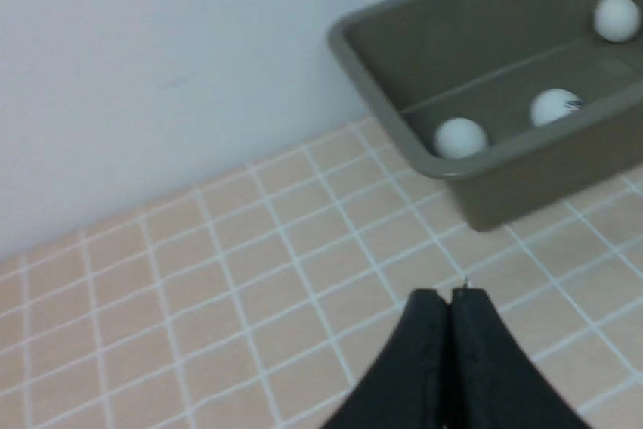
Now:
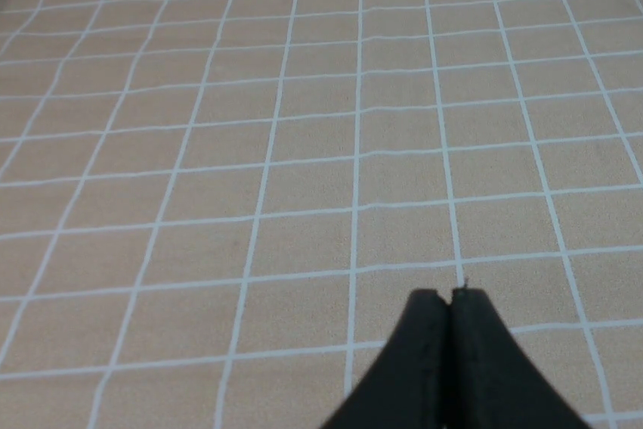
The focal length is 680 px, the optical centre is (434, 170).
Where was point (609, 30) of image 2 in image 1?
[384, 232]
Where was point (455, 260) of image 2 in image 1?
out of view
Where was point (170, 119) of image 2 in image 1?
out of view
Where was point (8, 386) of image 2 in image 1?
out of view
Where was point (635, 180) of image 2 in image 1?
hidden
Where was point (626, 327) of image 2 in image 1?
out of view
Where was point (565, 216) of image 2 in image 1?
out of view
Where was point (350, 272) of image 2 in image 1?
out of view
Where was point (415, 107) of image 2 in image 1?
[230, 388]
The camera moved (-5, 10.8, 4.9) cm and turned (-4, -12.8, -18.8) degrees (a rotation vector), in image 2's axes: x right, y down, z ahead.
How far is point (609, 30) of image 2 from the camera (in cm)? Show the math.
In image 1: (384, 232)
Lens distortion: small
With the camera's turn undone = (384, 232) rotated by (4, 12.8, 18.8) degrees = (524, 191)
Parallax in y = 191 − 30 = 161 px
Pixels from centre = 191 − 170 = 21 px
Depth = (focal length × move down − pixels from centre × move ahead) ÷ parallax = (680 × 10.8 − 21 × 4.9) ÷ 161 = (7344 − 102.9) ÷ 161 = 7241.1 ÷ 161 = 45.0 cm
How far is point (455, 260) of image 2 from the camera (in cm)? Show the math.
In image 1: out of view, so can't triangulate
Depth by eye ≈ 30.8 cm
